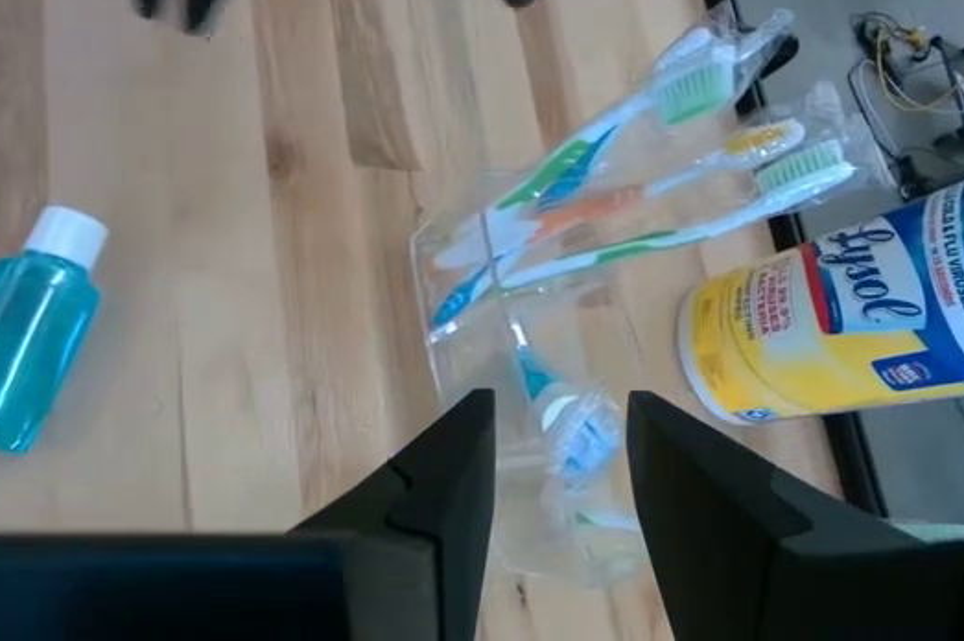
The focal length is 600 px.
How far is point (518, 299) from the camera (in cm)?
35.3
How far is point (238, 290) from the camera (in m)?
0.27
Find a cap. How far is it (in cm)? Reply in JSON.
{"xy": [69, 234], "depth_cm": 22.5}
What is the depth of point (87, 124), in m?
0.26
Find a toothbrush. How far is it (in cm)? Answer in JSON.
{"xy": [813, 170], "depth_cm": 21.1}
